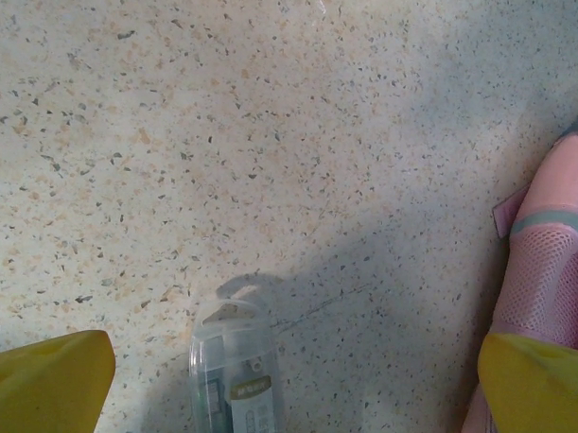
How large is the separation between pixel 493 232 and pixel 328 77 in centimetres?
18.4

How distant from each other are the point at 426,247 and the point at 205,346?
161 mm

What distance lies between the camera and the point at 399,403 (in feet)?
0.830

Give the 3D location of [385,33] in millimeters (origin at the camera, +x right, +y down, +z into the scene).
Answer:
(61, -115, 230)

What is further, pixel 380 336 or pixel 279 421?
pixel 380 336

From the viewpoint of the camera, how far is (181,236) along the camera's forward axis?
18.0cm

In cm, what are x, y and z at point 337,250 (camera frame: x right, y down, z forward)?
(2.9, 2.0, 22.2)

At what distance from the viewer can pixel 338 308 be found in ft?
0.737

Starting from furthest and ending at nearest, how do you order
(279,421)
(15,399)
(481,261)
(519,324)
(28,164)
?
(481,261), (519,324), (279,421), (28,164), (15,399)

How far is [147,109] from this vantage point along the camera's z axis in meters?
0.170

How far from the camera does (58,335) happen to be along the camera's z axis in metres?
0.158

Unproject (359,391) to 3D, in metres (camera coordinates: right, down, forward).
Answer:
(0.046, 0.113, 0.236)

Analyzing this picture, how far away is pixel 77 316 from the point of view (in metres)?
0.161

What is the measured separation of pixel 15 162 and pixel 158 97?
0.065 m

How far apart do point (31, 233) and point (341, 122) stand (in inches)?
6.54

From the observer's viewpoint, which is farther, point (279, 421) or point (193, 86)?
point (279, 421)

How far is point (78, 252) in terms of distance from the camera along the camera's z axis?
16.0 cm

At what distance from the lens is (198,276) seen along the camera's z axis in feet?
0.605

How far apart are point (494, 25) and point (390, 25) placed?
0.105 meters

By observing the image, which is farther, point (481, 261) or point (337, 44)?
point (481, 261)

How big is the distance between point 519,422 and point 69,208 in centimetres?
17.1

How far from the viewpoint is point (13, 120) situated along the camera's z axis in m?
0.147

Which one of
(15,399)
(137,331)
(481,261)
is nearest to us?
(15,399)
